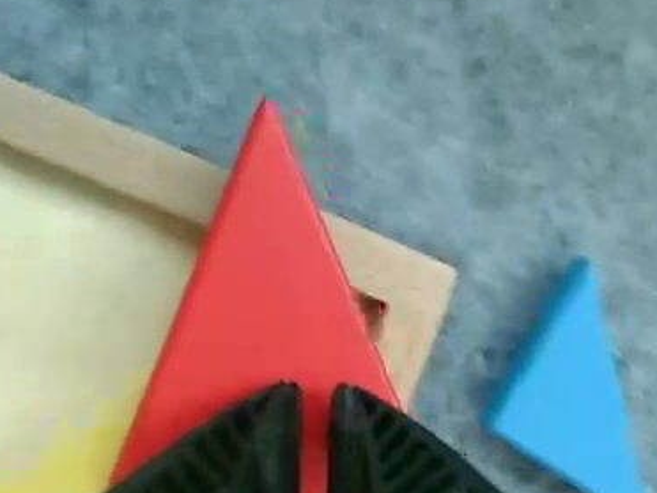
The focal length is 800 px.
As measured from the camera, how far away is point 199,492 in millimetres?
99

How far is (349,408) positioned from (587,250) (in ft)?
0.20

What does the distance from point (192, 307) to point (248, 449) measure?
0.03 m

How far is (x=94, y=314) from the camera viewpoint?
14.0 cm

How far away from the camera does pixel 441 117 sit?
150 millimetres

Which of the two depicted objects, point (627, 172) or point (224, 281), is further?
point (627, 172)

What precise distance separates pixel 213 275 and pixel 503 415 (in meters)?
0.06

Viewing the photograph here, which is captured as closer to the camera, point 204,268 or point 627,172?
point 204,268

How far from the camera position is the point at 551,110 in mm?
151

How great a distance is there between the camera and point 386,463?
0.346 feet

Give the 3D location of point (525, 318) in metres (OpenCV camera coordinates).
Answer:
(0.037, 0.014, 0.150)

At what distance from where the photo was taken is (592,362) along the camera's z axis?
0.14m

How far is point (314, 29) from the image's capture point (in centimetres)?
14.8

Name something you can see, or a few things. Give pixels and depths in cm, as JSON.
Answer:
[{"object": "light blue triangle", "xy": [571, 391], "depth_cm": 14.2}, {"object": "red triangle", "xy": [259, 313], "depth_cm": 13.3}]

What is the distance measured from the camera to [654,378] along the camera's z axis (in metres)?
0.15

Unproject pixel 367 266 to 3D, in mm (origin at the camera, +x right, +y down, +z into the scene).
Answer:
(7, 4, 143)

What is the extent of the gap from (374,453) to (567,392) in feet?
0.16
